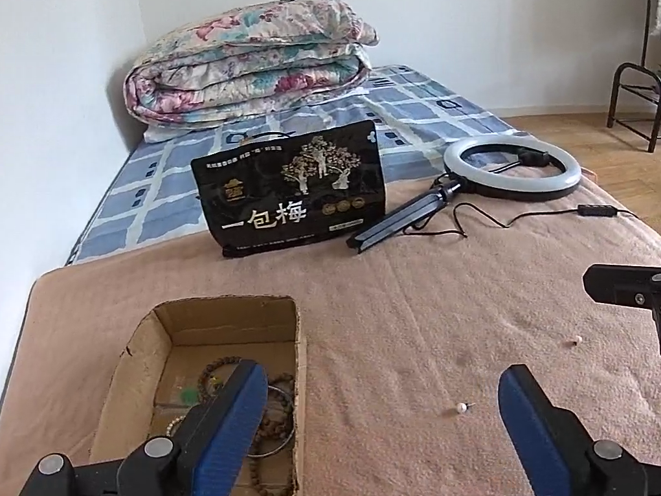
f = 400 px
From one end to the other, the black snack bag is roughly 24 cm.
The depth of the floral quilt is 99 cm.
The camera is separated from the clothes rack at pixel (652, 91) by 152 cm.
